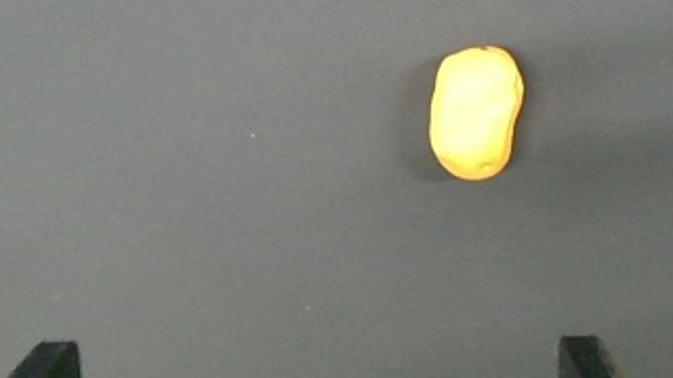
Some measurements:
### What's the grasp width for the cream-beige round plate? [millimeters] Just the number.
Not found

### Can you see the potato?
Yes

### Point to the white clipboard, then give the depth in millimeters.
White clipboard not found

